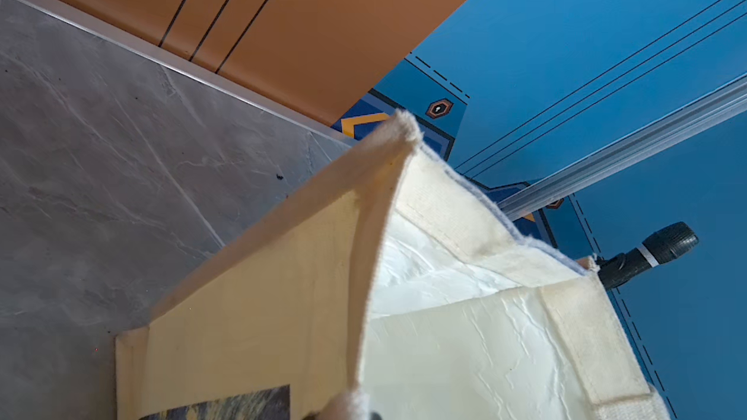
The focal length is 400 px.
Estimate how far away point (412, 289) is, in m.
0.221
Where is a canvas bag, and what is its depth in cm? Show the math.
Pixel: (488, 297)
Edges: (116, 343), (627, 343)
Apparent size = 627 - 116 = 511 px
Actual size: about 34.3 cm
Depth = focal length * actual size / apparent size = 400 * 34.3 / 511 = 26.8 cm
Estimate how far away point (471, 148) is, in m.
0.809
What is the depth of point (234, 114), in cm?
48.8
